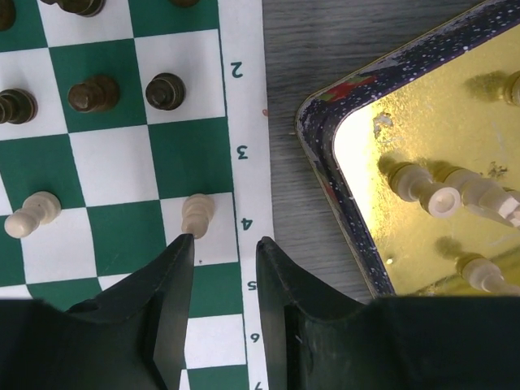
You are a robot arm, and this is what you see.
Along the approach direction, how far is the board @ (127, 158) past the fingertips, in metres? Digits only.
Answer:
0.040
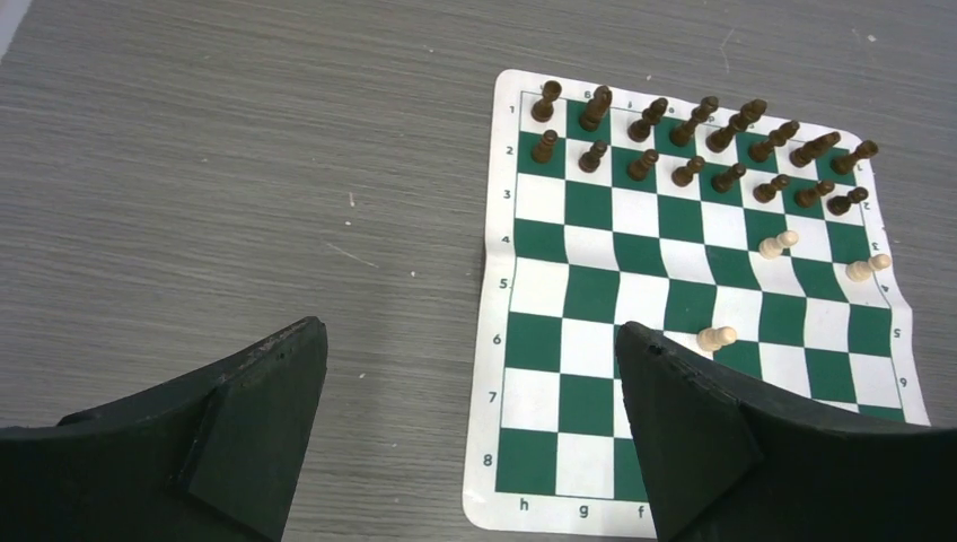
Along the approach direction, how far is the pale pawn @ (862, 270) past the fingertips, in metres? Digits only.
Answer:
0.160
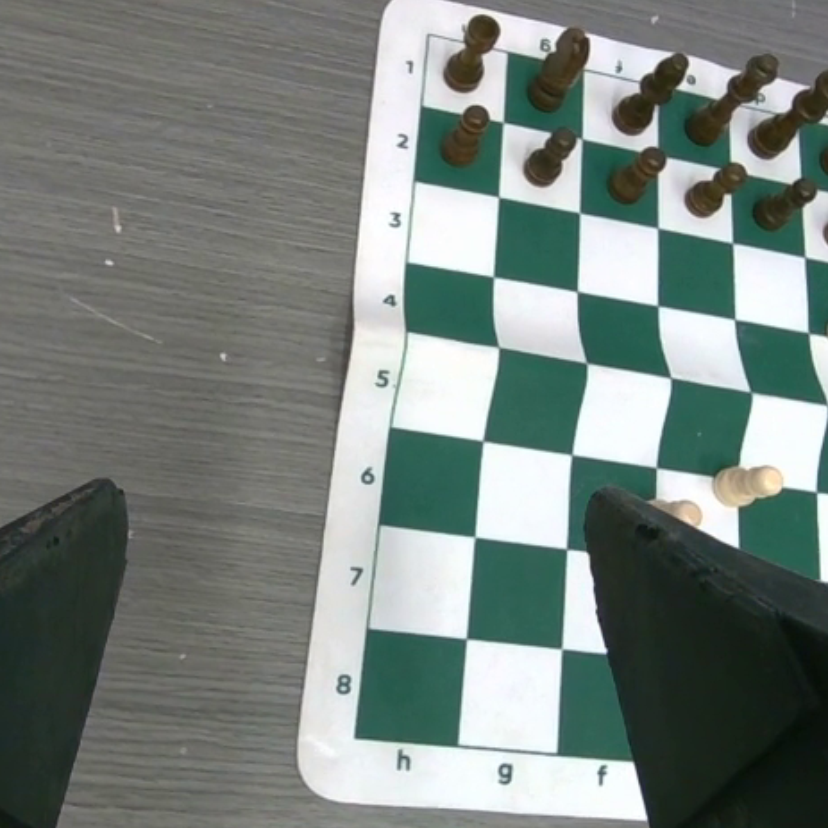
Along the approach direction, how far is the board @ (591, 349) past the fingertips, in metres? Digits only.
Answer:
0.137
